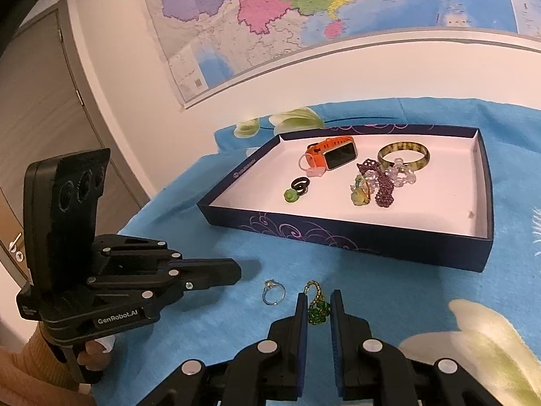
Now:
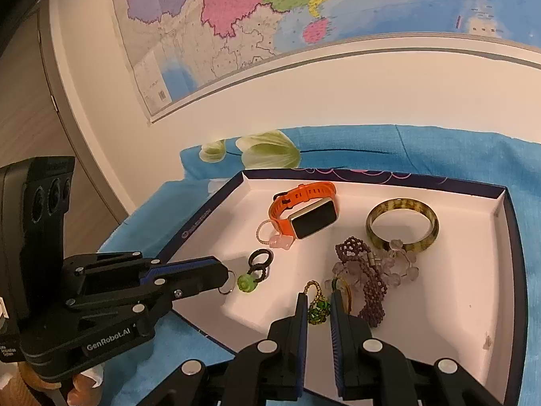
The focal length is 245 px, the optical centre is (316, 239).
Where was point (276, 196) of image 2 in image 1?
[309, 146]
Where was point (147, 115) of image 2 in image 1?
[181, 102]
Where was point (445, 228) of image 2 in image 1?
[436, 159]
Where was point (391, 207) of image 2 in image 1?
[396, 149]
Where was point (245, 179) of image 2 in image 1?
[281, 140]
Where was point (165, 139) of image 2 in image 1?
[199, 122]
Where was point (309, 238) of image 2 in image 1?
[337, 170]
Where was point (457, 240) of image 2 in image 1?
[443, 164]
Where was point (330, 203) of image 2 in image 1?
[351, 145]
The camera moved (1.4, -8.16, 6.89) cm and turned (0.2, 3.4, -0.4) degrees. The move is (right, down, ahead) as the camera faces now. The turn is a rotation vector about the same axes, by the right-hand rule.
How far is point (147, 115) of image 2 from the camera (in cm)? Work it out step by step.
Same point in image 1: (181, 102)
Lens distortion: too large to triangulate
Depth by eye ≈ 45.8 cm
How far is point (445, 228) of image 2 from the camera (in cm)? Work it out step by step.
Same point in image 1: (436, 159)
Lens distortion: too large to triangulate
Depth by eye ≈ 18.3 cm
